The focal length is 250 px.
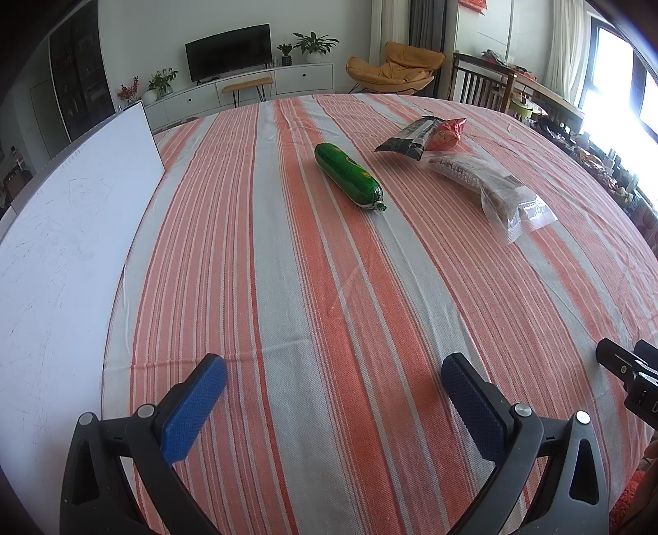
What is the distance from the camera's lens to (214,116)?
369mm

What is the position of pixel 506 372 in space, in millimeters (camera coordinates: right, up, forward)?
(92, -47, 105)

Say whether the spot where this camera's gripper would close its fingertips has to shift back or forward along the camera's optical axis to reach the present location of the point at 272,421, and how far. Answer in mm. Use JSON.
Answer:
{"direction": "back", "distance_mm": 34}

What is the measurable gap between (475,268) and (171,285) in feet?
0.65

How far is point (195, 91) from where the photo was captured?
1681mm

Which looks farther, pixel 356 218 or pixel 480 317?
pixel 356 218

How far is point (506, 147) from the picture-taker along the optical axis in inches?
11.44

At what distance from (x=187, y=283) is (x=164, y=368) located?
0.182 ft

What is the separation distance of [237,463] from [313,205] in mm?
169

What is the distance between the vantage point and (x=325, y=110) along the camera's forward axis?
335 mm

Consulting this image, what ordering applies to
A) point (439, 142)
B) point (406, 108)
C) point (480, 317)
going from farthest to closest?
point (406, 108)
point (439, 142)
point (480, 317)

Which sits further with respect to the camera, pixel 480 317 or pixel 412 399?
pixel 480 317

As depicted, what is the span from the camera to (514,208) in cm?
15.0

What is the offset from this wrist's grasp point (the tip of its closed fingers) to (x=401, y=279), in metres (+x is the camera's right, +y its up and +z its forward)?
(0.039, 0.037, 0.010)

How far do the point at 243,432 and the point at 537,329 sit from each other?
6.78 inches

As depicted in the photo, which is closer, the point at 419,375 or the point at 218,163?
the point at 419,375

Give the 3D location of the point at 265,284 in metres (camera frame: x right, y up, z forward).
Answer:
(-0.038, -0.001, 0.139)

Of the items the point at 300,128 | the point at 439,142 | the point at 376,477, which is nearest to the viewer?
the point at 376,477

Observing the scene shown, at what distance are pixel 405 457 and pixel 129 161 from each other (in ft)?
0.96

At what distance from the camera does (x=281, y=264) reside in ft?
0.48

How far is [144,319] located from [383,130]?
324 millimetres

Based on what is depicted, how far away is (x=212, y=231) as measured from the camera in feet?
0.55

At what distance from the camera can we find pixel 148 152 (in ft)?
0.63

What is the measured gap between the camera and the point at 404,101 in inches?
15.50

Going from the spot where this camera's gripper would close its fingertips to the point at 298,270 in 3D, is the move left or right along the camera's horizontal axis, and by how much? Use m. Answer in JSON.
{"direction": "left", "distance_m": 0.019}

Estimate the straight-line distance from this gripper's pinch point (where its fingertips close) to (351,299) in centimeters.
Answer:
2.8

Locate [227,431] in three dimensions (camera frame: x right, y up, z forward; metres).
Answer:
(-0.047, -0.066, 0.093)
